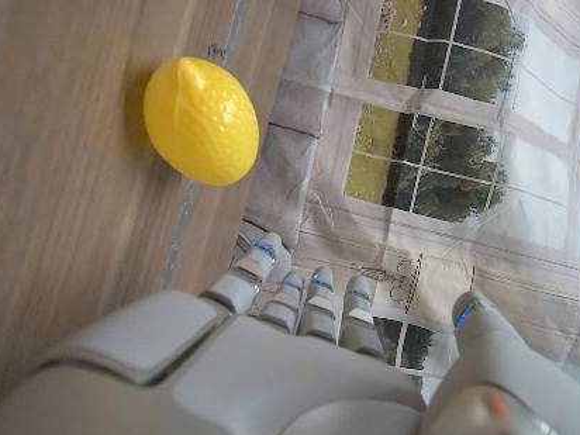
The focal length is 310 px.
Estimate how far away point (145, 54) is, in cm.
15.6
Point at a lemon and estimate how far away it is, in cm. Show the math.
Location: (199, 110)
Opposite edges: (164, 159), (240, 83)
Size in pixels = sqrt((240 - 164)^2 + (159 - 83)^2) = 107 px
True size: about 5.5 cm
Depth = focal length * true size / size in pixels = 310 * 5.5 / 107 = 15.9 cm
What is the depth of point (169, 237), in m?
0.24
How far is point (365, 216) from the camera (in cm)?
54.1
